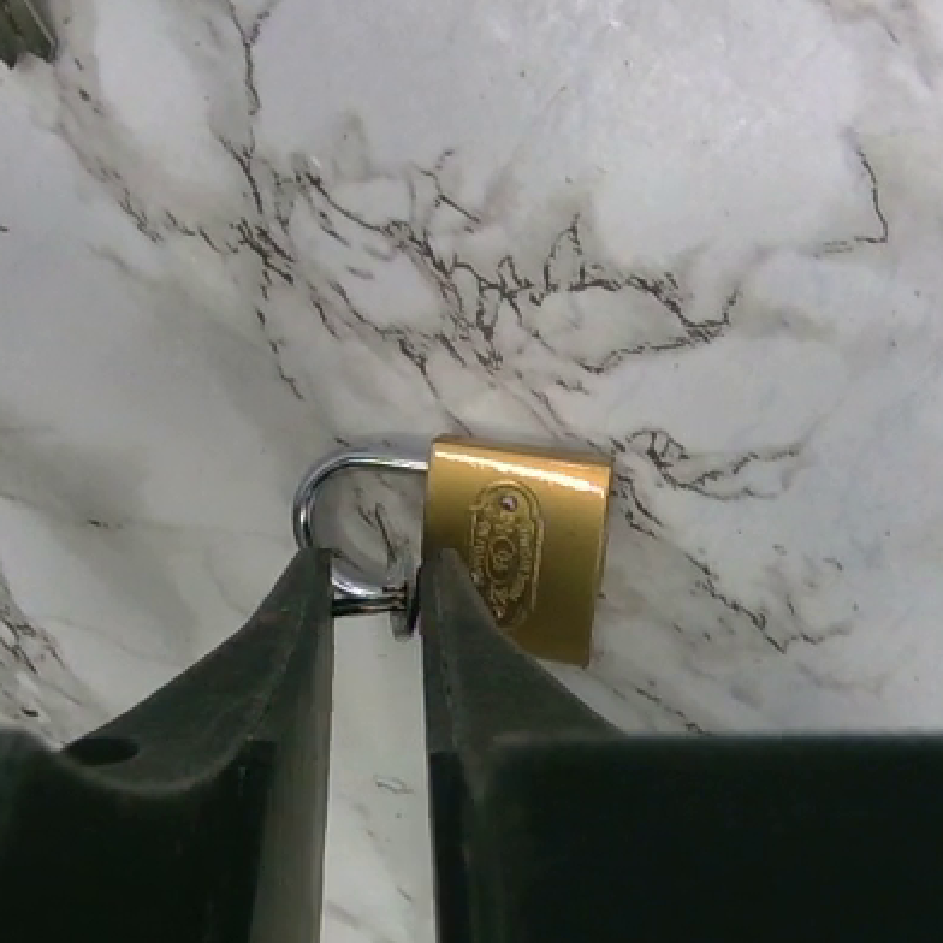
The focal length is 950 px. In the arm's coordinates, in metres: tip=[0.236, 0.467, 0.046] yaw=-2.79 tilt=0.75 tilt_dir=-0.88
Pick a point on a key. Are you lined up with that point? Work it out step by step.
Key: pixel (13, 20)
Spot straight below the gripper: (435, 527)
Gap right in the image: about -0.079 m
Gap up in the image: about 0.094 m
Image right, in the arm's axes = (cos(yaw), sin(yaw)) = (cos(-2.79), sin(-2.79)) = (-0.939, -0.344)
Image up, in the arm's axes = (-sin(yaw), cos(yaw)) = (0.344, -0.939)
Move = gap right * image right + gap up * image up = -0.079 * (-0.939, -0.344) + 0.094 * (0.344, -0.939) = (0.107, -0.061) m
Goal = tip + move = (0.236, 0.467) + (0.107, -0.061) = (0.343, 0.406) m
Distance to move = sqrt(0.107^2 + (-0.061)^2) = 0.123 m
Lined up (within 0.02 m)? 0.123 >= 0.02, so no
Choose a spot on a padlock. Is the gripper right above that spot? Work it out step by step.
Padlock: pixel (520, 513)
Spot straight below the gripper: (435, 527)
Gap right in the image: about 0.018 m
Gap up in the image: about 0.006 m
Image right, in the arm's axes = (cos(yaw), sin(yaw)) = (cos(-2.79), sin(-2.79)) = (-0.939, -0.344)
Image up, in the arm's axes = (-sin(yaw), cos(yaw)) = (0.344, -0.939)
Move = gap right * image right + gap up * image up = 0.018 * (-0.939, -0.344) + 0.006 * (0.344, -0.939) = (-0.015, -0.012) m
Goal = tip + move = (0.236, 0.467) + (-0.015, -0.012) = (0.221, 0.455) m
Distance to move = sqrt((-0.015)^2 + (-0.012)^2) = 0.019 m
Lined up (within 0.02 m)? 0.019 < 0.02, so yes
